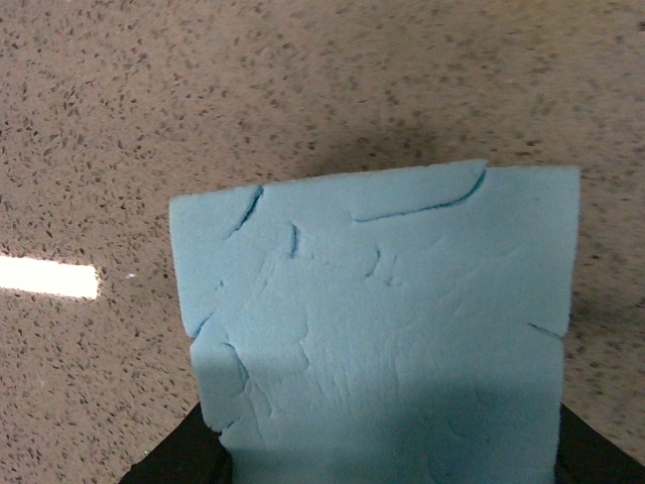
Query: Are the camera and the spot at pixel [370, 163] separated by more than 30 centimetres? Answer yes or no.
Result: No
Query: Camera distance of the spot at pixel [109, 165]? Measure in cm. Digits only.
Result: 14.7
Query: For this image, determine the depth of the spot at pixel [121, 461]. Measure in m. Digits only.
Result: 0.158
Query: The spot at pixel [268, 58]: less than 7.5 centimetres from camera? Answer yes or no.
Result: No
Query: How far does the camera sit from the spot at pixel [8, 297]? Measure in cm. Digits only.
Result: 16.0
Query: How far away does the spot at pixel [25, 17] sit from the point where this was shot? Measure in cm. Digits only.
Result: 14.7
